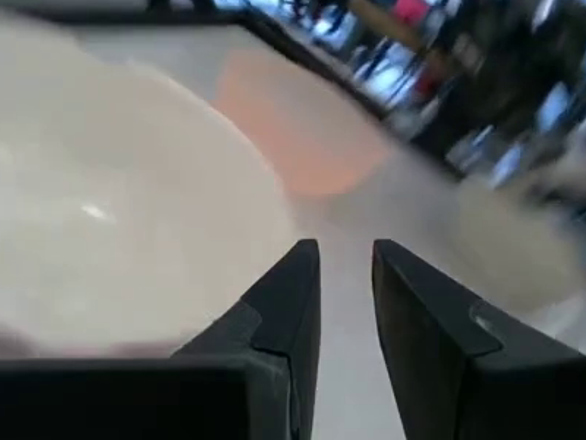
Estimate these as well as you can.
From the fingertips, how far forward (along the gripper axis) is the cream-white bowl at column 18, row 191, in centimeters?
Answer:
10.6 centimeters from the fingertips.
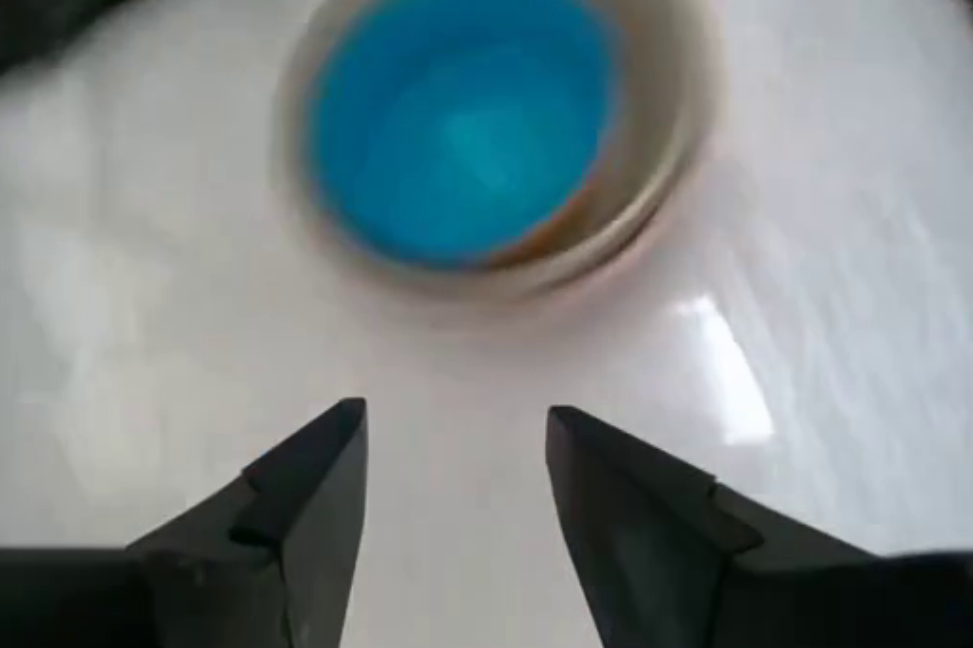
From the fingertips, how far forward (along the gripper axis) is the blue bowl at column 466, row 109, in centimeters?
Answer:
21.6 centimeters from the fingertips.
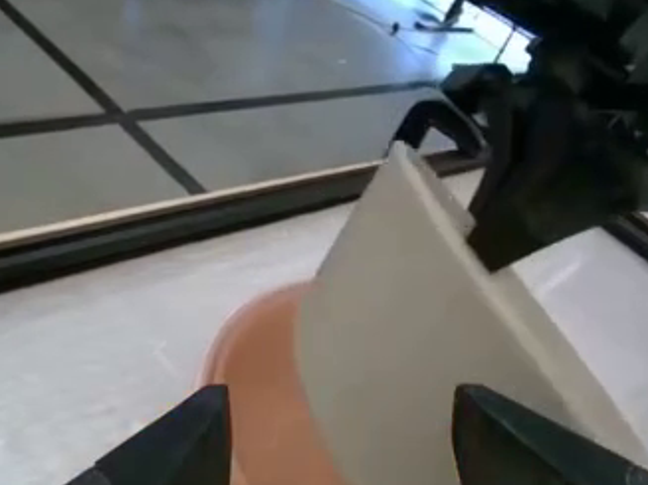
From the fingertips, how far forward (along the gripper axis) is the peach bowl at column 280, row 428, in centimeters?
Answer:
15.9 centimeters from the fingertips.
